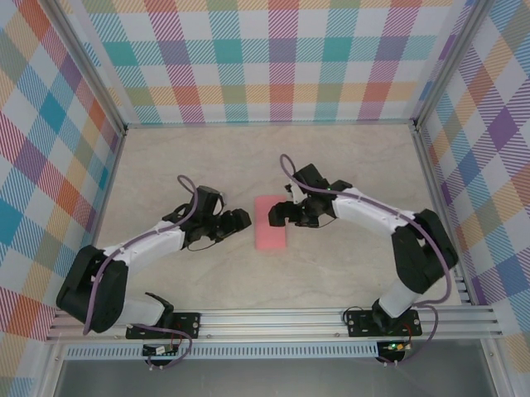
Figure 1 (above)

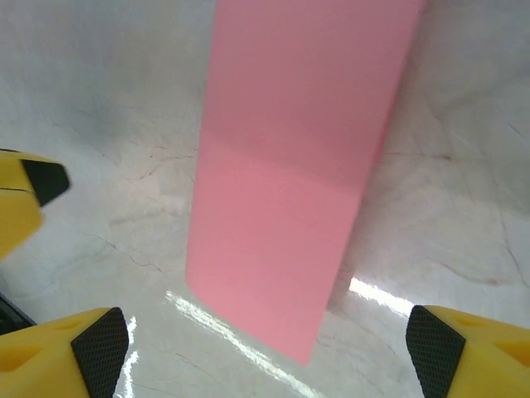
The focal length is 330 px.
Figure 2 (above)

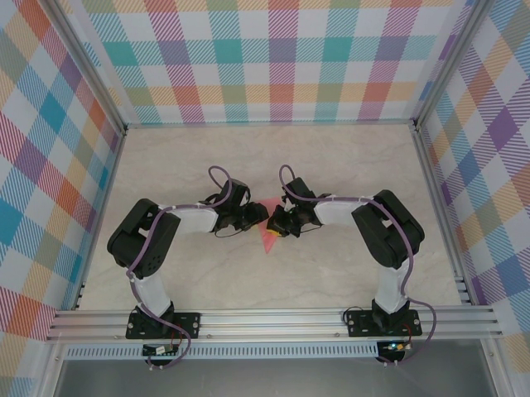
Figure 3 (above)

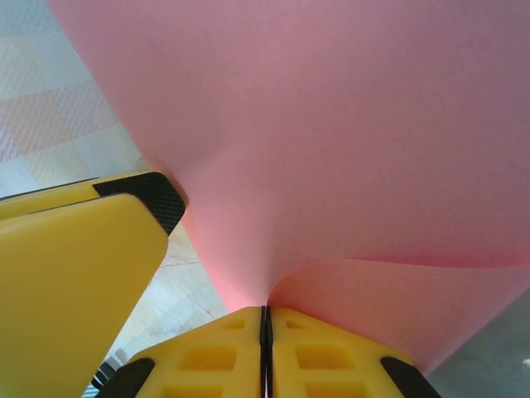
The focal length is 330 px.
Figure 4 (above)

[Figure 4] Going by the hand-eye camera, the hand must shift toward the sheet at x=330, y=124 up.
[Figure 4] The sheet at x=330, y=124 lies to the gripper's right.
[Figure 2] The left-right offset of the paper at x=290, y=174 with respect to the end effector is 12 mm right.
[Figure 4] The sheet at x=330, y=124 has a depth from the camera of 57 mm.
